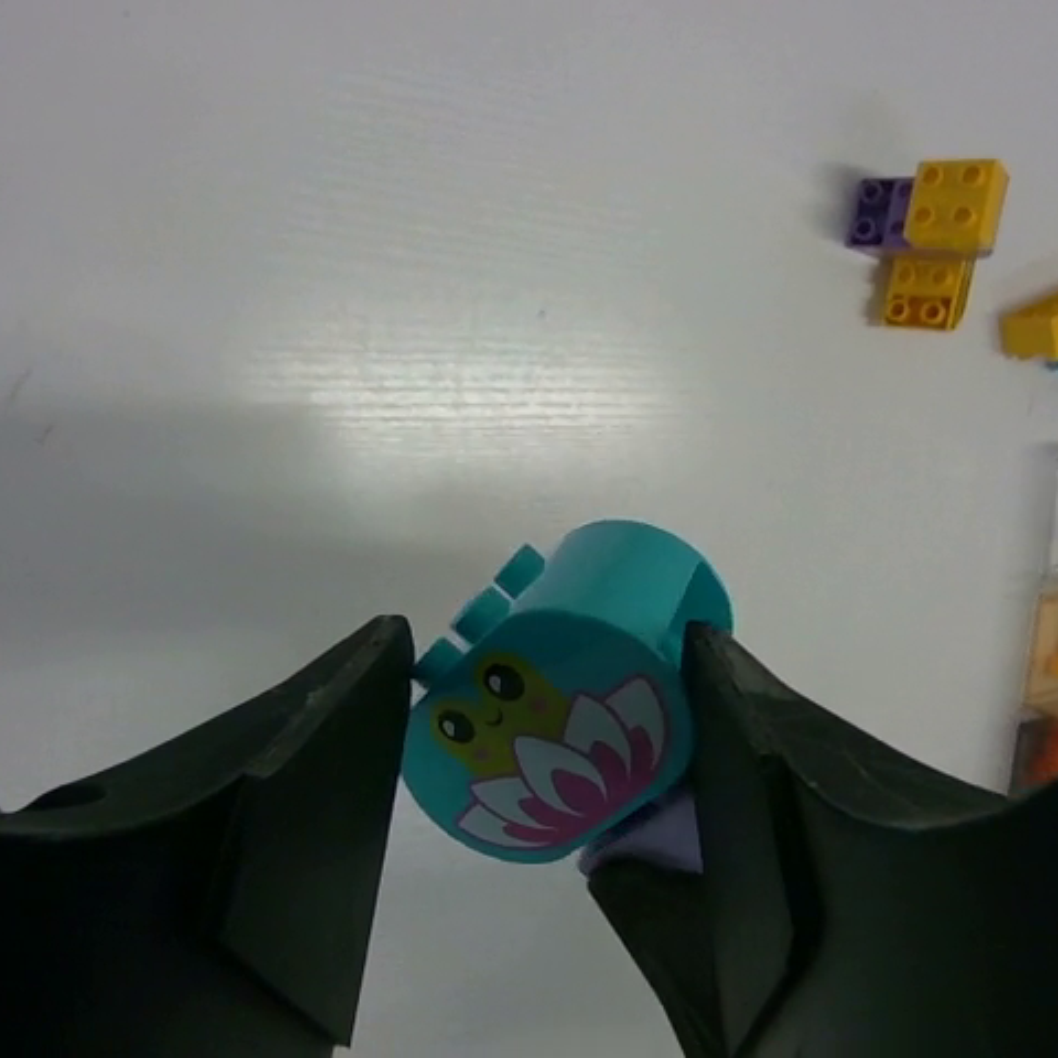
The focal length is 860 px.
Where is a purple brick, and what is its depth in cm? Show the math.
Pixel: (882, 199)
Edge pixels: (876, 252), (882, 179)
Span in the image = sqrt((882 - 876)^2 + (252 - 179)^2) = 73 px
Actual span: about 3.1 cm
Distance from the camera = focal length * actual span / span in the image = 860 * 3.1 / 73 = 36.5 cm
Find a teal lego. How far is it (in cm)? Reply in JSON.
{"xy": [554, 721], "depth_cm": 13.5}
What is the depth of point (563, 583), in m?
0.137
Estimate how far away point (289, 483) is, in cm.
30.8
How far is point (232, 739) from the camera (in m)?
0.091
